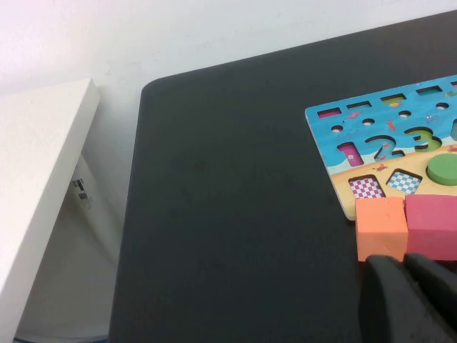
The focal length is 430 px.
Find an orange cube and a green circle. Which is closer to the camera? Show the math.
Orange cube: at (381, 226), depth: about 32.1 cm
Green circle: at (441, 171), depth: about 38.3 cm
Depths: 32.1 < 38.3
Answer: orange cube
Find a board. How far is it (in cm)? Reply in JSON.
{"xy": [378, 139], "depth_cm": 44.8}
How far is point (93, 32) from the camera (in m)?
0.617
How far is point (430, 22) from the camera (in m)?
0.628
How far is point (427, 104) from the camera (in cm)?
47.4
